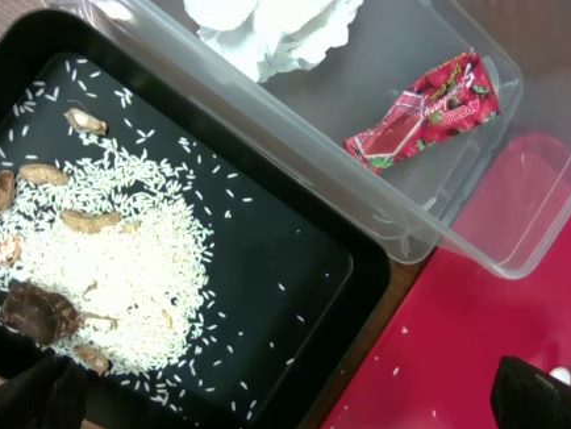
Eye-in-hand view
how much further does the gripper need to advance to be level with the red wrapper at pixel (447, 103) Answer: 25.7 cm along the approach axis.
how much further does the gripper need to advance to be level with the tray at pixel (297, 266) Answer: 20.0 cm along the approach axis.
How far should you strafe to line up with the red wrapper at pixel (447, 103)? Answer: 12.0 cm right.
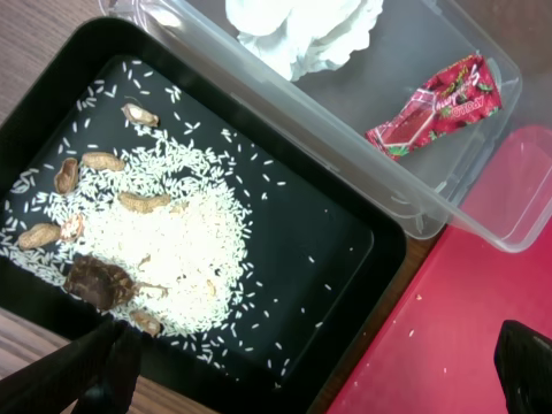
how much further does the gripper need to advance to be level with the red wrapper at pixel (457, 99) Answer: 26.0 cm along the approach axis.
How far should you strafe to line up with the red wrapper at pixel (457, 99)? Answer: 12.1 cm right.
